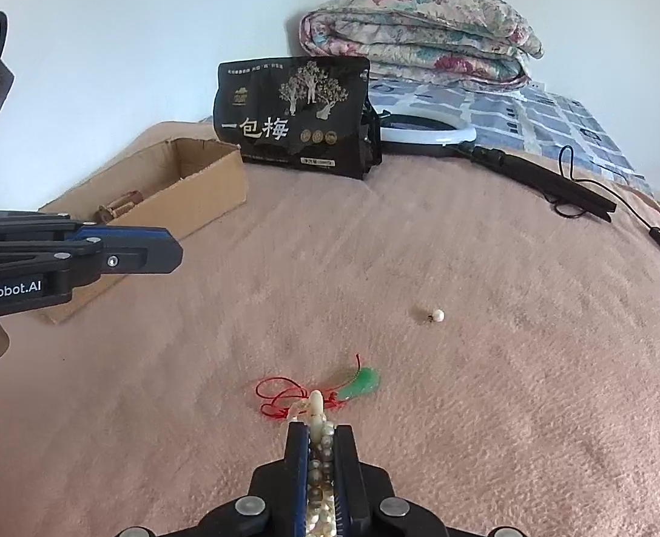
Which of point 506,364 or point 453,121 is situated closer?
point 506,364

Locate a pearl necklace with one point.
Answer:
(319, 478)

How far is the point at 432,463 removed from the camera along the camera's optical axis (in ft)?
0.579

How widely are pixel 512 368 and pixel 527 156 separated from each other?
1.379 feet

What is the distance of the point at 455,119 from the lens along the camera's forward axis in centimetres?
60.8

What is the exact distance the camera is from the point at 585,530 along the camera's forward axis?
12.9cm

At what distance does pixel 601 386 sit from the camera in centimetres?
20.1

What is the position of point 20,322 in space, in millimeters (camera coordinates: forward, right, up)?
(289, -322, -39)

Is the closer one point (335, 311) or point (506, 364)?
point (506, 364)

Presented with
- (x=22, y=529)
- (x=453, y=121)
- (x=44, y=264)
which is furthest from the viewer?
(x=453, y=121)

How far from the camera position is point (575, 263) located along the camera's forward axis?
31.0 centimetres

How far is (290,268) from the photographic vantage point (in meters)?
0.312

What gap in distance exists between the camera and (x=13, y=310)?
0.098 meters

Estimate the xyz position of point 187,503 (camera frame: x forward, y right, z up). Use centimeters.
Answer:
(16.1, -7.7, -12.4)

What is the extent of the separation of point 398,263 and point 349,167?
18.4cm

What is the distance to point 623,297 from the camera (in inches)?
10.60

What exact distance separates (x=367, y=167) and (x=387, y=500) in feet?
1.400

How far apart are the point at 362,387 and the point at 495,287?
0.146 metres
